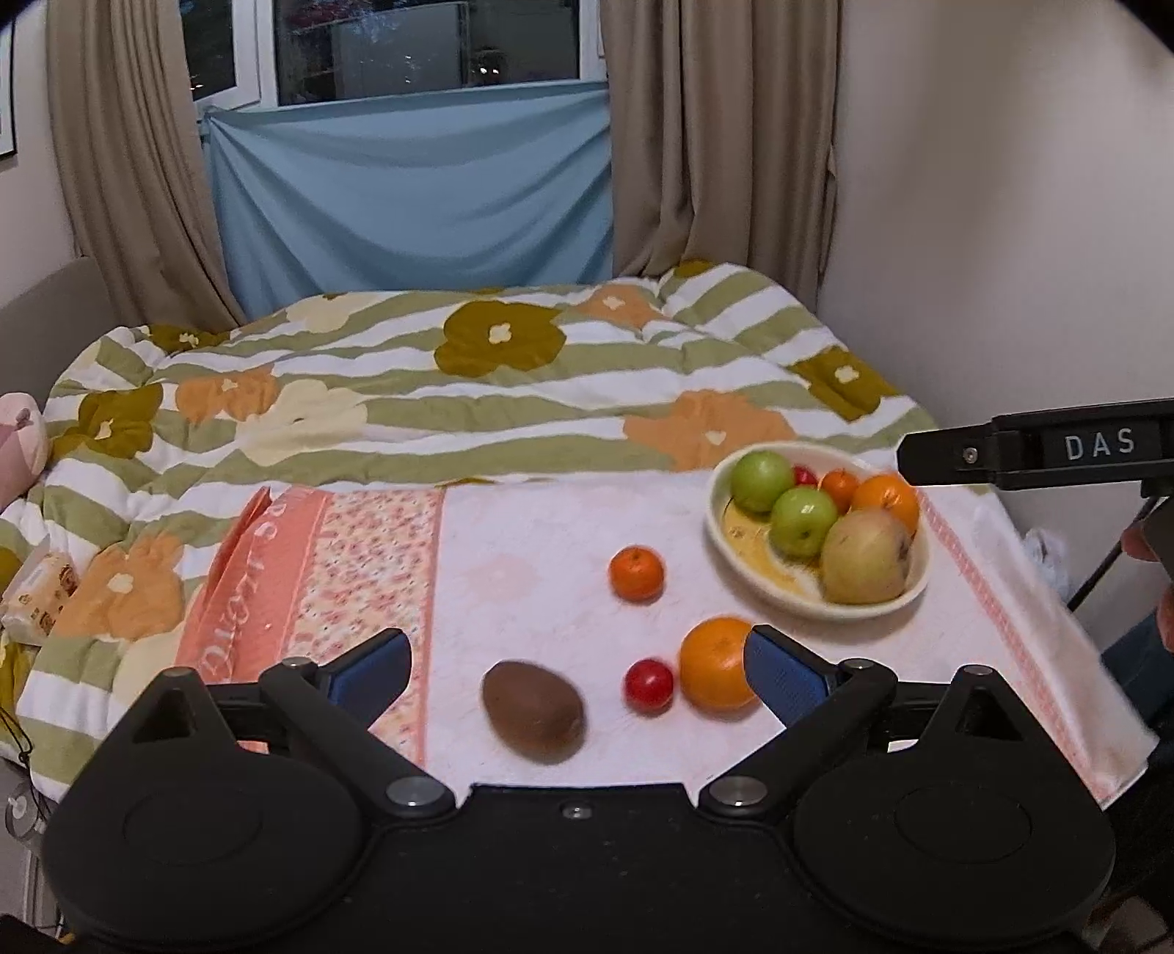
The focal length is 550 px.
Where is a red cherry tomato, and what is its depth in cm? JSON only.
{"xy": [649, 684], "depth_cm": 30.9}
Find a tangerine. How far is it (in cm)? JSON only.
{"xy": [637, 572], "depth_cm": 37.1}
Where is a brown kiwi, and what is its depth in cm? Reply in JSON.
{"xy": [533, 709], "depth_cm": 28.4}
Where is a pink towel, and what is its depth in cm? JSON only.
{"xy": [514, 572], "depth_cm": 40.4}
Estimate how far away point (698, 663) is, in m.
0.305
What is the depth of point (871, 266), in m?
1.161
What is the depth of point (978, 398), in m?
0.909
